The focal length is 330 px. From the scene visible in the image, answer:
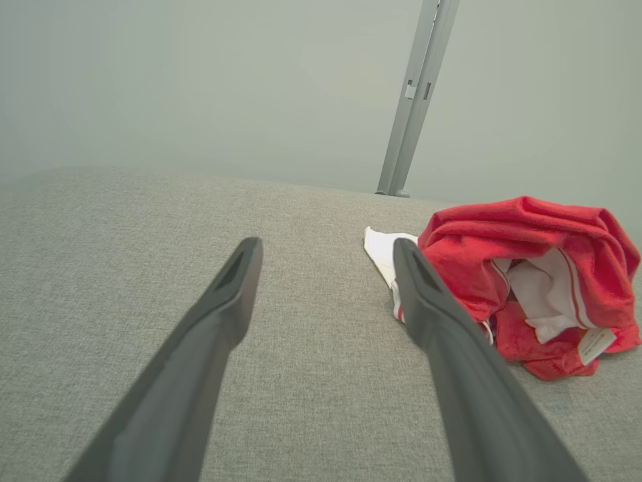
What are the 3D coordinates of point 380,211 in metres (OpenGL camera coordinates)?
(0.076, 0.038, -0.422)

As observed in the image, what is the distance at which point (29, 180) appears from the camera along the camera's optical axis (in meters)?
0.399

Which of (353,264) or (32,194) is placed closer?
(353,264)

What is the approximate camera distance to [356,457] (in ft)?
0.599

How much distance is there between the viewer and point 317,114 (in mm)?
713

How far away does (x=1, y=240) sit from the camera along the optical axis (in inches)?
11.00

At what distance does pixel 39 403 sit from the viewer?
177mm

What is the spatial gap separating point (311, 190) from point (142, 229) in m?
0.226

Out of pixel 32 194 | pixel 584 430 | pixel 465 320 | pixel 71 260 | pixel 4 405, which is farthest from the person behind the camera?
pixel 32 194

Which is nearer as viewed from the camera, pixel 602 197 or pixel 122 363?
pixel 122 363

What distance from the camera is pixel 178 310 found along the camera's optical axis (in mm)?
241

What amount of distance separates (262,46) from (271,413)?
2.185 feet

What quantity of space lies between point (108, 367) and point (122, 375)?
12 millimetres

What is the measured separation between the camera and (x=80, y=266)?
10.35 inches

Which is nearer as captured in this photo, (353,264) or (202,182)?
(353,264)

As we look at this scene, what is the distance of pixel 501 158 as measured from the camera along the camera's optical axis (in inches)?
31.32

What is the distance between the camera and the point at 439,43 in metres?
0.652

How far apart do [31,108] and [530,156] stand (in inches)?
45.39

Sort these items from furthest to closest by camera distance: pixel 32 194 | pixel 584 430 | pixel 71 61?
pixel 71 61, pixel 32 194, pixel 584 430

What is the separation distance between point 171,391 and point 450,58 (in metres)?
0.796

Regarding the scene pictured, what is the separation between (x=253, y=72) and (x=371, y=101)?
25.7cm

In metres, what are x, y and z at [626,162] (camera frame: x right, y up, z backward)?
(0.780, 0.200, -0.809)

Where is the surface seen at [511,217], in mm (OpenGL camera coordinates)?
(122, 15, -209)
